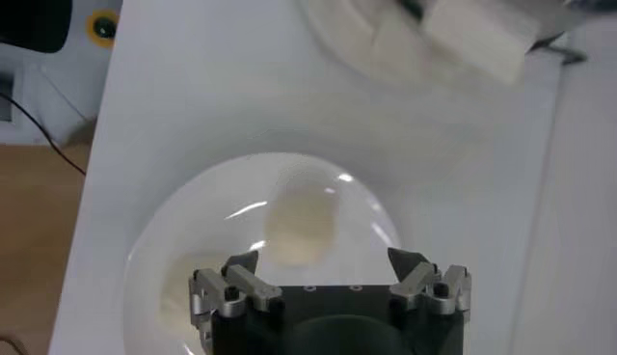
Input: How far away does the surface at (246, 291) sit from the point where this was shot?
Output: about 6.3 in
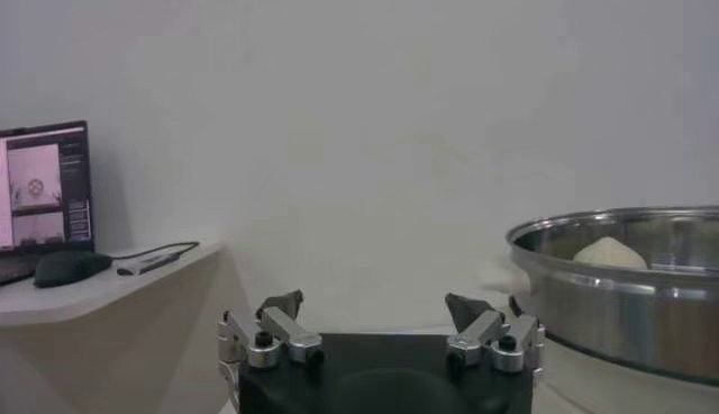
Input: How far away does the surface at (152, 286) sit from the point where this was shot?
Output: about 29.5 in
